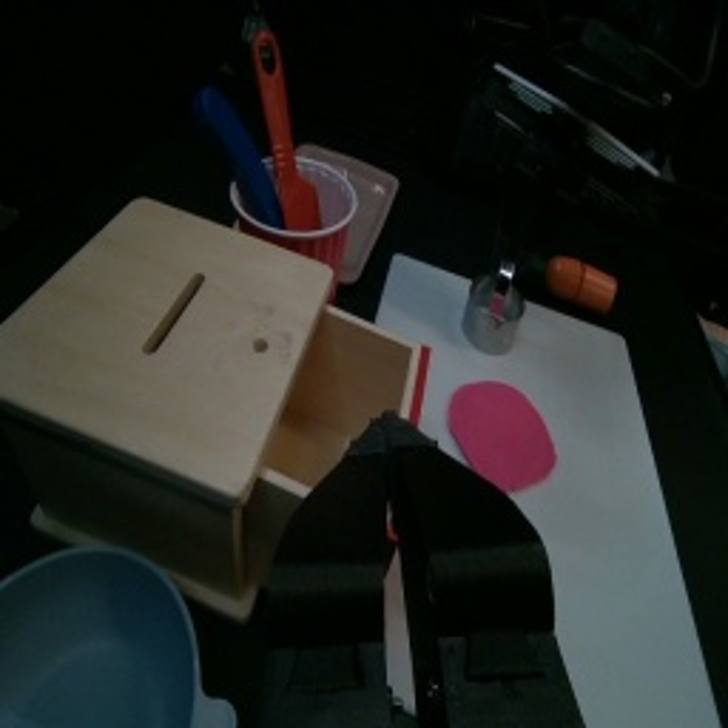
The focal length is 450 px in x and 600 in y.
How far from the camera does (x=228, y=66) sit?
745mm

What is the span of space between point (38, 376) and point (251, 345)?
102mm

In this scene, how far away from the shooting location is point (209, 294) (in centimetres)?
26.6

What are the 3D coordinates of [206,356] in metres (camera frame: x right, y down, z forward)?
(-0.084, -0.003, 0.237)

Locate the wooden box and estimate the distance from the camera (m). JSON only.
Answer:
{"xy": [186, 356], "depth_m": 0.235}

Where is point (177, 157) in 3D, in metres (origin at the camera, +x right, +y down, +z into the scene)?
(-0.257, -0.214, 0.607)

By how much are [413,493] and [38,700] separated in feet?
0.768

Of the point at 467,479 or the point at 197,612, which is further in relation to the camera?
the point at 197,612

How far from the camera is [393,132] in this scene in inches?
28.86

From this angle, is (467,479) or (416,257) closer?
(467,479)

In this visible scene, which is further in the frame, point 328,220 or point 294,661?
point 328,220

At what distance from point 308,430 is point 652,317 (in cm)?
46.0

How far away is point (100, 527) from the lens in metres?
0.259

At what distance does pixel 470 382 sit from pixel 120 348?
0.981 ft

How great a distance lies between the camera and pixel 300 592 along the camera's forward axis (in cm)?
7.1

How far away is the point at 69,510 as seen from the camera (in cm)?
25.9

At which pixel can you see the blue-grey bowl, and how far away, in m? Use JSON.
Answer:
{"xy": [86, 641], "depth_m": 0.234}

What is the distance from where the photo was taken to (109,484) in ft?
0.741

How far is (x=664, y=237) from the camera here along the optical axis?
25.74 inches
